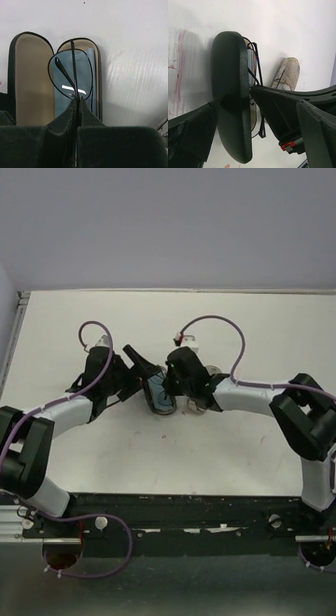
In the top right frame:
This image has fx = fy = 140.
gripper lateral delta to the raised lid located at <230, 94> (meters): left: 0.03
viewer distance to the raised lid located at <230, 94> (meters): 0.14
